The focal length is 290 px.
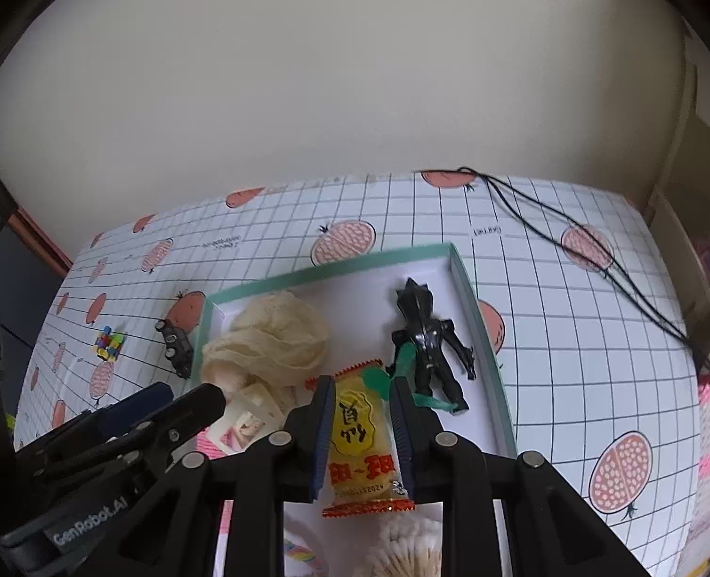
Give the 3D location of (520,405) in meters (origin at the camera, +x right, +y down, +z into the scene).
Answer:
(0.116, 0.080, 0.166)

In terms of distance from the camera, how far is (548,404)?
160mm

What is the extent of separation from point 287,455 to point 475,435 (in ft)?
0.470

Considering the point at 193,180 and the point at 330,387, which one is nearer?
the point at 330,387

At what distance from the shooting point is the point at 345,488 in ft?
0.450

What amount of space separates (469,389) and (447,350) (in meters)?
0.033

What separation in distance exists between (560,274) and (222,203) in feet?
1.467

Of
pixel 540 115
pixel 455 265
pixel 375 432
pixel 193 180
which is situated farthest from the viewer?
pixel 193 180

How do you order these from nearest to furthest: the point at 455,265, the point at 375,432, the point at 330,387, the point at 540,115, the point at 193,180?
the point at 330,387, the point at 375,432, the point at 455,265, the point at 540,115, the point at 193,180

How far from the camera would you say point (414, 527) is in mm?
117

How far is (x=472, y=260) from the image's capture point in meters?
0.243

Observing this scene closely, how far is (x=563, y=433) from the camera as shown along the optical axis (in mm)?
144

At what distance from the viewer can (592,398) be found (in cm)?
15.0

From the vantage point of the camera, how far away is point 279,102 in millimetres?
328

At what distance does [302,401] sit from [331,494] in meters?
0.073

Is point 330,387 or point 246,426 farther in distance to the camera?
point 246,426

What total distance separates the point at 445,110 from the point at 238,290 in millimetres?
315

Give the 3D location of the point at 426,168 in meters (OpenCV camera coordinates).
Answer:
(0.098, -0.168, 0.370)

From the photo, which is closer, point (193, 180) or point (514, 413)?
point (514, 413)

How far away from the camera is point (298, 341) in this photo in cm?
19.1

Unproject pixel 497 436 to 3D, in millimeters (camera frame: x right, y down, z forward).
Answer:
(93, 94, 153)

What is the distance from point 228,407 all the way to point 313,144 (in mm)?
350

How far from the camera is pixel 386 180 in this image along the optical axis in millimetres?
334
